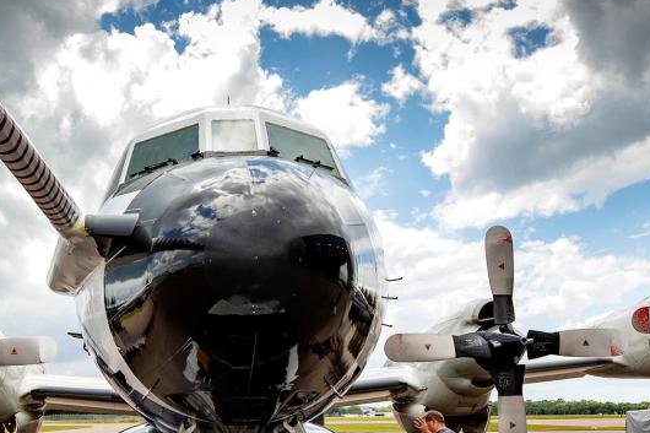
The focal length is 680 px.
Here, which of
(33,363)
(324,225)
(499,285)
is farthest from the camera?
(499,285)

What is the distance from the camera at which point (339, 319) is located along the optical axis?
3956 mm

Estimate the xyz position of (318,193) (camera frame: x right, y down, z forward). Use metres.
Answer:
(-0.07, -0.12, 4.11)

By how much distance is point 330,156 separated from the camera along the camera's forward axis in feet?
22.0

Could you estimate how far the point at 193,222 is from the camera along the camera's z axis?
12.0ft

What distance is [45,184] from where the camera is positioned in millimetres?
3430

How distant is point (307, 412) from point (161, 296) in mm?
1948

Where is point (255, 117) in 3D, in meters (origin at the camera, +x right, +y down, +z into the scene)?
(-0.64, -0.84, 6.13)

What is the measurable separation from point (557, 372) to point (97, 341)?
11.1 meters

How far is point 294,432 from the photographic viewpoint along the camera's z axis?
18.8 ft

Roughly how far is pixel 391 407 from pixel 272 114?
824cm

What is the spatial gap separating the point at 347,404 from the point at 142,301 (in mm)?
7819

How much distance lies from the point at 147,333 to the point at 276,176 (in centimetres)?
118

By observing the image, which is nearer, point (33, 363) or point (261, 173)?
point (261, 173)

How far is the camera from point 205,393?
404 cm

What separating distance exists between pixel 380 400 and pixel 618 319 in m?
4.32

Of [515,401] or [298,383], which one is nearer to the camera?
[298,383]

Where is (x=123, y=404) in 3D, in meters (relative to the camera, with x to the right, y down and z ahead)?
(-2.29, 2.11, 7.25)

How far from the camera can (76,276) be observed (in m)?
4.65

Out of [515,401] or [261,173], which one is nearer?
[261,173]

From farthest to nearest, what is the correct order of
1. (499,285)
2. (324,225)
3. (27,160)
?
1. (499,285)
2. (324,225)
3. (27,160)

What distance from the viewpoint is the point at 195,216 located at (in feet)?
12.1

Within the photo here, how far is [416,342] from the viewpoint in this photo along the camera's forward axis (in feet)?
27.4
